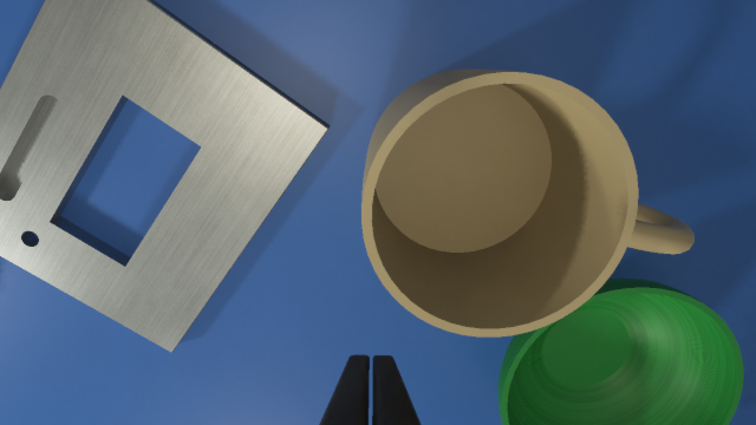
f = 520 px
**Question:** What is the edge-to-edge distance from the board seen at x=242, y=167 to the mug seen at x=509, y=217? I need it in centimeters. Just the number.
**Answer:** 2

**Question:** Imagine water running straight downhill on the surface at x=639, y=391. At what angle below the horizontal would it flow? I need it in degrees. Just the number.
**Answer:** 38

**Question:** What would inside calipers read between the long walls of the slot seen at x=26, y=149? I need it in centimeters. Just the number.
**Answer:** 1

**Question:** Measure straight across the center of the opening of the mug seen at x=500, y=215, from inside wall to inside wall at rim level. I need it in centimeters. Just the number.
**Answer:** 8

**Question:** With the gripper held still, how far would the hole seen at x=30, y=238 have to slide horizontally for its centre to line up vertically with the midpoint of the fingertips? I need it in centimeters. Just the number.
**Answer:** 15

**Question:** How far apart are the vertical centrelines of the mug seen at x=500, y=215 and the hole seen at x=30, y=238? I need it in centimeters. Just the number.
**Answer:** 19

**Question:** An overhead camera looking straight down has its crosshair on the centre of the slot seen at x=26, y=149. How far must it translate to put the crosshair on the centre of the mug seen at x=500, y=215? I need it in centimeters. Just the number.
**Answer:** 18

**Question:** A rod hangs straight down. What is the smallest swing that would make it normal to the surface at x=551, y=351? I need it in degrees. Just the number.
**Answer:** 0

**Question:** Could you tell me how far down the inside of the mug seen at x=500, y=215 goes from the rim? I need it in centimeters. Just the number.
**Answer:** 6

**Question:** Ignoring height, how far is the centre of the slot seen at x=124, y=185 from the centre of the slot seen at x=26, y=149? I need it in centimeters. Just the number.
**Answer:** 4

